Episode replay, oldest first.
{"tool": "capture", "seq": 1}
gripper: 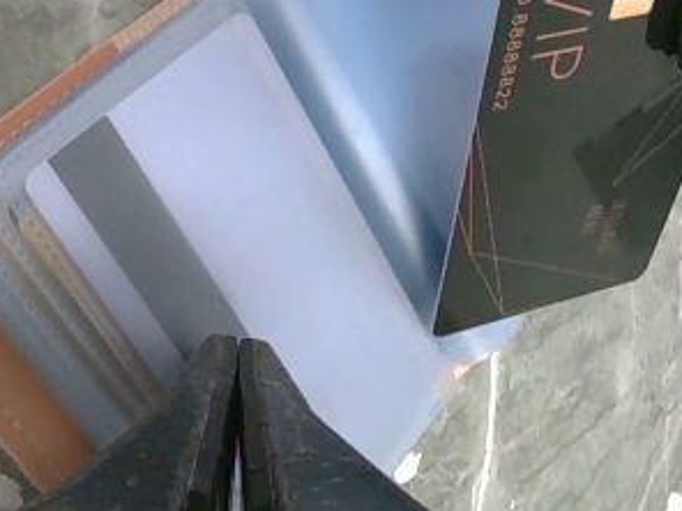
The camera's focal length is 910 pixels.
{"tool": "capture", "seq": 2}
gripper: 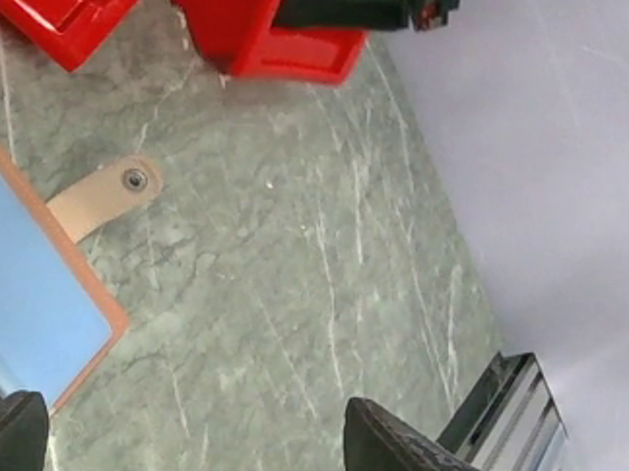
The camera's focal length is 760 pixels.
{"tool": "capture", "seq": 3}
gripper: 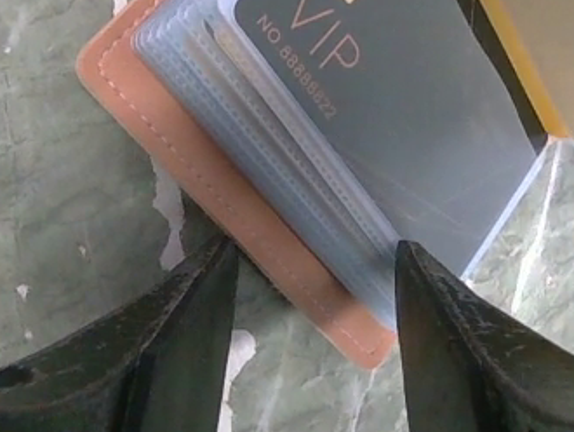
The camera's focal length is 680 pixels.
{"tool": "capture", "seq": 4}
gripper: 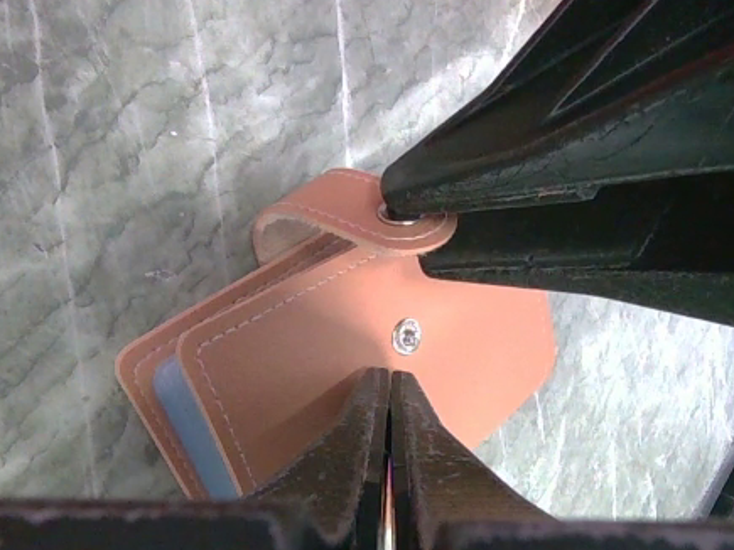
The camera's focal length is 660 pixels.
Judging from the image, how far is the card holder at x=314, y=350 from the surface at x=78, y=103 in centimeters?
My estimate is 6.8 cm.

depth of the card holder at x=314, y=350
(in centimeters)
It's 13.9 cm away.

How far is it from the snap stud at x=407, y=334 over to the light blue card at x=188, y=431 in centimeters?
They're about 5.4 cm apart.

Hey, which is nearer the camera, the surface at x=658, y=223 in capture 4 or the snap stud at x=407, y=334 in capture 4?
The surface at x=658, y=223 in capture 4 is nearer.

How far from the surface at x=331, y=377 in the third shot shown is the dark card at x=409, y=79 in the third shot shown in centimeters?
My estimate is 8.0 cm.

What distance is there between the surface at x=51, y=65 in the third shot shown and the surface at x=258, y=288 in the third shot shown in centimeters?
Close to 6.7 cm.

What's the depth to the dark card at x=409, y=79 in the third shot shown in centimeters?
Maybe 14.4 cm.

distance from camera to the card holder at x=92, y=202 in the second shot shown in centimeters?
Close to 32.2 cm.

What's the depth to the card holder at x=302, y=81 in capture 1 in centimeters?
That's 16.8 cm.

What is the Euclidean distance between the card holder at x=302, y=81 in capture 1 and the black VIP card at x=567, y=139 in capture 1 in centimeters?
~4.9 cm

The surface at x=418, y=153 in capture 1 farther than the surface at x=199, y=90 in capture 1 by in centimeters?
By about 3.5 cm.

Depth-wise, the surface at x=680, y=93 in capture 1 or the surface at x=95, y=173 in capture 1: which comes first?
The closer one is the surface at x=95, y=173 in capture 1.

